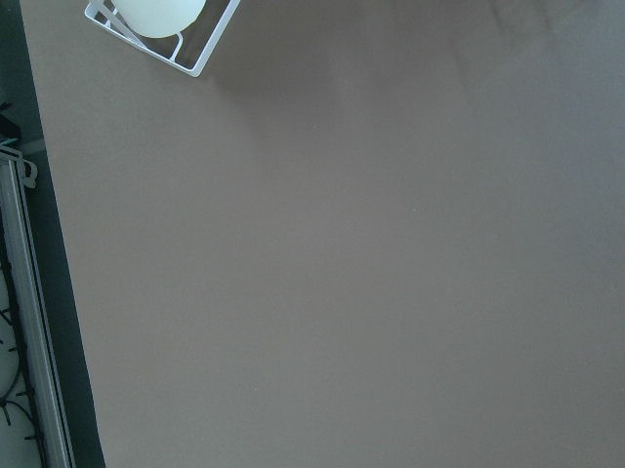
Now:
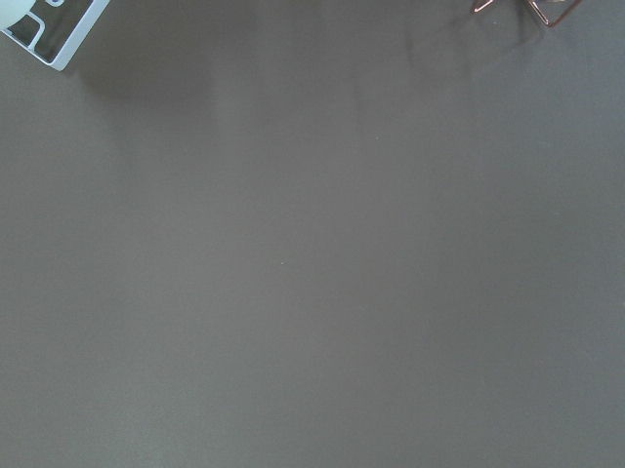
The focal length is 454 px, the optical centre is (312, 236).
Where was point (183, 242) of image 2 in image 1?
[322, 205]
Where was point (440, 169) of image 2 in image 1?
[541, 108]
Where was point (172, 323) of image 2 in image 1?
[321, 277]
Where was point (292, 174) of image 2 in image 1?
[411, 131]
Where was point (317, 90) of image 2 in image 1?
[422, 59]
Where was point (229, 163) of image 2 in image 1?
[354, 131]
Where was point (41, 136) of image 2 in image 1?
[185, 134]
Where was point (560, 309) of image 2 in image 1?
out of view
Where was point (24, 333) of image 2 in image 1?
[187, 308]
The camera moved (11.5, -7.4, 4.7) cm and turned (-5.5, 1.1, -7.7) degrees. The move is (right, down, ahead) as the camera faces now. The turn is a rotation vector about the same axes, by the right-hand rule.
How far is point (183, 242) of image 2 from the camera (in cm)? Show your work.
Same point in image 1: (322, 205)
Lens distortion: small
Corrected for the turn = (322, 205) rotated by (5.5, -1.1, 7.7) degrees = (320, 162)
Disparity in x = 320 - 183 = 137 px
Pixels from centre = 320 - 312 = 8 px
Depth = (focal length · move right - pixels from centre · move ahead) / disparity = (454 · 11.5 - 8 · 4.7) / 137 = (5221 - 37.6) / 137 = 5183.4 / 137 = 37.8 cm
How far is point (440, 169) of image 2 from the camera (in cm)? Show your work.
Same point in image 1: (541, 108)
Lens distortion: small
Corrected for the turn = (541, 108) rotated by (5.5, -1.1, 7.7) degrees = (555, 94)
Disparity in x = 555 - 440 = 115 px
Pixels from centre = 555 - 312 = 243 px
Depth = (focal length · move right - pixels from centre · move ahead) / disparity = (454 · 11.5 - 243 · 4.7) / 115 = (5221 - 1142.1) / 115 = 4078.9 / 115 = 35.5 cm
